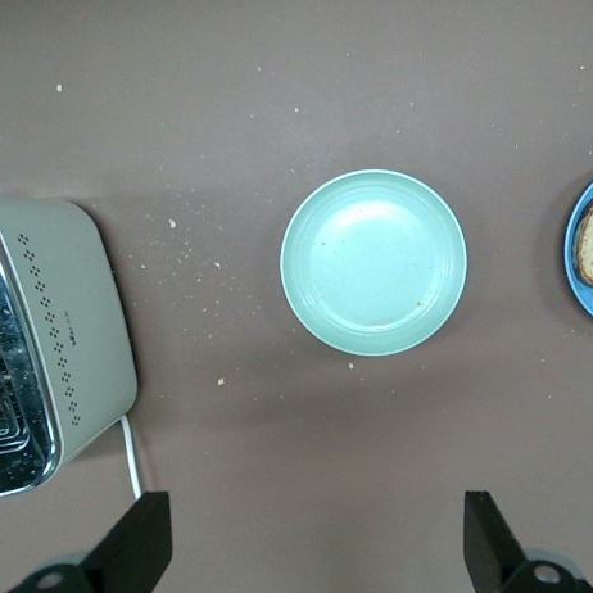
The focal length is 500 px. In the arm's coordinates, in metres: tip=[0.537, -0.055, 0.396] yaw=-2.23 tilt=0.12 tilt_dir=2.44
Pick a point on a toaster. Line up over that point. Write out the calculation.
Toaster: pixel (36, 371)
Going straight down, the gripper lands at: (342, 296)
Offset right in the image ≈ -0.237 m
Offset up in the image ≈ -0.024 m
Image right, in the arm's axes = (cos(yaw), sin(yaw)) = (cos(-2.23), sin(-2.23)) = (-0.612, -0.790)
Image up, in the arm's axes = (-sin(yaw), cos(yaw)) = (0.790, -0.612)
Move = offset right * image right + offset up * image up = -0.237 * (-0.612, -0.790) + (-0.024) * (0.790, -0.612) = (0.126, 0.202) m
New position = tip + move = (0.537, -0.055) + (0.126, 0.202) = (0.663, 0.147) m
Distance to move = sqrt(0.126^2 + 0.202^2) = 0.238 m
Lined up to begin with (within 0.02 m)? 0.238 >= 0.02, so no
